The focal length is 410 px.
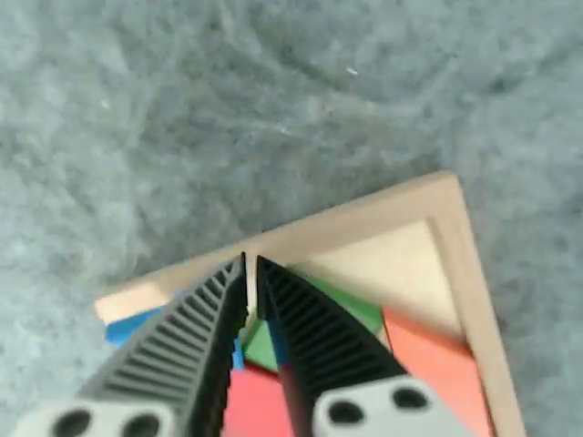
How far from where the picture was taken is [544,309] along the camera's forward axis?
142 mm

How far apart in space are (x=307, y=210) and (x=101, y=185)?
0.07 meters

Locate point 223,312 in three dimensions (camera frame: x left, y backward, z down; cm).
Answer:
(1.6, -10.2, 2.3)

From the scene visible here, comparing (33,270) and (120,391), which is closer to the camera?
(120,391)

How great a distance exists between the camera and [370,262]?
136mm

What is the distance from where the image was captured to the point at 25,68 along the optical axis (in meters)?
0.12

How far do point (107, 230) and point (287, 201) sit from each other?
0.06 meters

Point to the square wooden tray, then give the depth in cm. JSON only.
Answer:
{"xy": [364, 217], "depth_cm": 12.6}

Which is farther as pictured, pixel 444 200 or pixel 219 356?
pixel 444 200

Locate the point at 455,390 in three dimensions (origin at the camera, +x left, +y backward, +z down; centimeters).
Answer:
(-5.6, -14.0, 5.8)

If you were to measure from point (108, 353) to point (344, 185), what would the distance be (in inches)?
4.27

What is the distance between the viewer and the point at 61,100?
0.417 feet

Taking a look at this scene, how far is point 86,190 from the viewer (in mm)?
136

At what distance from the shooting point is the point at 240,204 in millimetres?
135

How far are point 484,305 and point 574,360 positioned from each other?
0.05 meters

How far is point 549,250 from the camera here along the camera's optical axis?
136mm

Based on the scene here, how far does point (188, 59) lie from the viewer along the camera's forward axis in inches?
4.78
